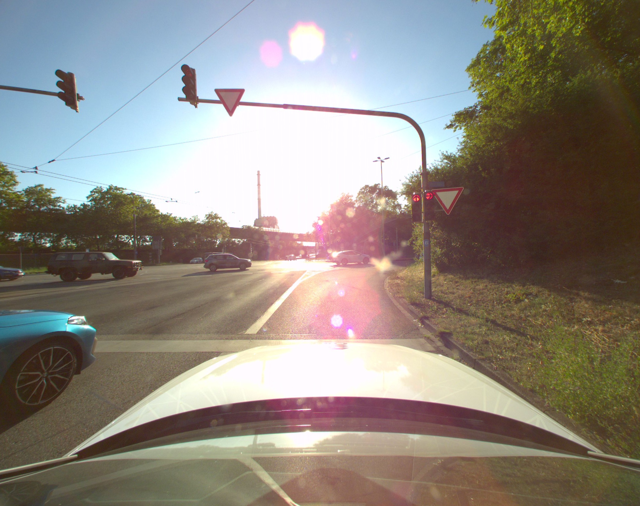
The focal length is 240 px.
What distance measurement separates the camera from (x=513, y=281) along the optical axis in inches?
254

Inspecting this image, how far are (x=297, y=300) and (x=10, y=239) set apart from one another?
3121 inches

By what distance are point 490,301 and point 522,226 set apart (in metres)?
3.62

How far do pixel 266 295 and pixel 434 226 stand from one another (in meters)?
7.74

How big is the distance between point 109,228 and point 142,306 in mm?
62453

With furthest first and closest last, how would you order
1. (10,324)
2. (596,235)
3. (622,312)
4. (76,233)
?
(76,233), (596,235), (622,312), (10,324)

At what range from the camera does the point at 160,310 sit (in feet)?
22.0

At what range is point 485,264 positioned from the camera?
8.68 meters

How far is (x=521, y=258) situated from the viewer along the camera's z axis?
21.5ft

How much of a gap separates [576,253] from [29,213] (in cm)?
7737

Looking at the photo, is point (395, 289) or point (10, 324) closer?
point (10, 324)

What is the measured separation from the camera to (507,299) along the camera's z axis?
561 cm

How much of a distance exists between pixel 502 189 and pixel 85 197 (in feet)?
256

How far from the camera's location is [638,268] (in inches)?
176

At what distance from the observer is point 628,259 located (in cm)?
489

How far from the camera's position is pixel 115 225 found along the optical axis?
5397 centimetres

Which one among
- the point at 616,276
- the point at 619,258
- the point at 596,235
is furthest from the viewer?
the point at 596,235

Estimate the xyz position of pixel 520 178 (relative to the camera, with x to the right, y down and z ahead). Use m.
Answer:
(5.54, -2.03, 6.76)

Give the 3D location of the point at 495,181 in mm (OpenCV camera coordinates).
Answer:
(5052, -2040, 7056)

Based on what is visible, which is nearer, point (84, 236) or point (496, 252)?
point (496, 252)

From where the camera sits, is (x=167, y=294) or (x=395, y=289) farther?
(x=167, y=294)

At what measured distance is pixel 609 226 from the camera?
594 cm

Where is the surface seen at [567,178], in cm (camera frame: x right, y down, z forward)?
(661, -196, 652)
